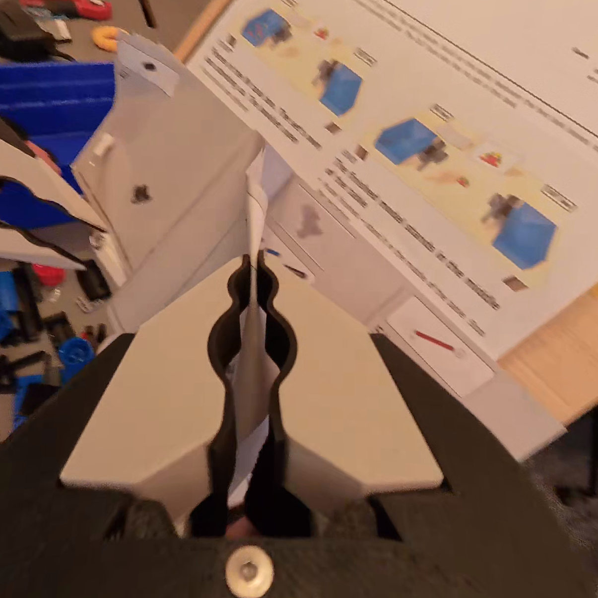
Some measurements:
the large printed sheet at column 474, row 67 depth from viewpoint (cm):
23
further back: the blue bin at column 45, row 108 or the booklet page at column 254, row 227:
blue bin
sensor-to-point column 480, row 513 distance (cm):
6
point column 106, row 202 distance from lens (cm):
29
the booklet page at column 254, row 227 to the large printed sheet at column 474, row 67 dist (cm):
17
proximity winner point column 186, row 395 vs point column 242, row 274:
point column 186, row 395
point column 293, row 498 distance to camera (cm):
23
